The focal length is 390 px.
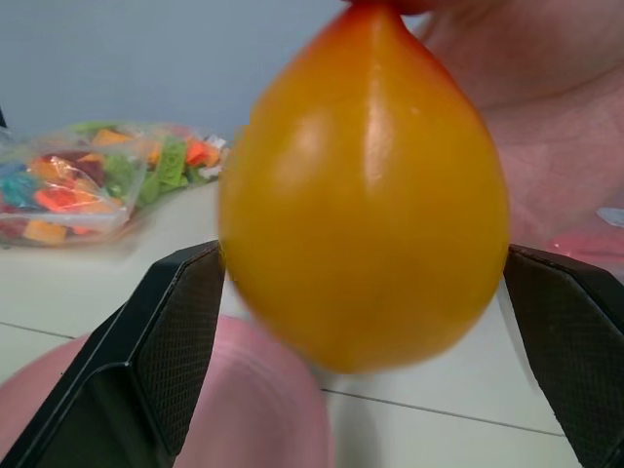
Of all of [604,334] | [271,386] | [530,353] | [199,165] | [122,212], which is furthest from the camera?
[199,165]

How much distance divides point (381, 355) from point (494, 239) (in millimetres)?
35

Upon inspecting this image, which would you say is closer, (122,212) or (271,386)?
(271,386)

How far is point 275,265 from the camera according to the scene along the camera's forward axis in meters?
0.08

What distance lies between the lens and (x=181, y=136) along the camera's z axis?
533mm

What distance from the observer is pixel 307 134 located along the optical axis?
0.08m

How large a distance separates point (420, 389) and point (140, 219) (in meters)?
0.37

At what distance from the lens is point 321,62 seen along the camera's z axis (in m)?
0.08

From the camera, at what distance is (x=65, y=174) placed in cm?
44.0

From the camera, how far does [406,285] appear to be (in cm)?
7.6

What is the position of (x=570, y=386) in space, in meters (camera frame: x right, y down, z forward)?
(0.050, 0.029, 0.071)

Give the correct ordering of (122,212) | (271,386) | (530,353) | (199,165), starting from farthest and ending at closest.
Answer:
(199,165) → (122,212) → (271,386) → (530,353)

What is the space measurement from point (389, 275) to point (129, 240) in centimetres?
40.8

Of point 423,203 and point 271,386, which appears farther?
point 271,386

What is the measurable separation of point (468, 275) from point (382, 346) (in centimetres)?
2.4

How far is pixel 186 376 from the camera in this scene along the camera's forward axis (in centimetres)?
7.2

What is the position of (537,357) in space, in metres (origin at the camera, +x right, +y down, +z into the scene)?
(0.050, 0.027, 0.082)

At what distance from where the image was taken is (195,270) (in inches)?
3.15

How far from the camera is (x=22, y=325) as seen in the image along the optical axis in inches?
11.78

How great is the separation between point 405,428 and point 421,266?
0.19 meters

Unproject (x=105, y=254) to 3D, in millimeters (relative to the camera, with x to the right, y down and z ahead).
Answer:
(-210, 22, 396)

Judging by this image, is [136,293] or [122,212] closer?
[136,293]
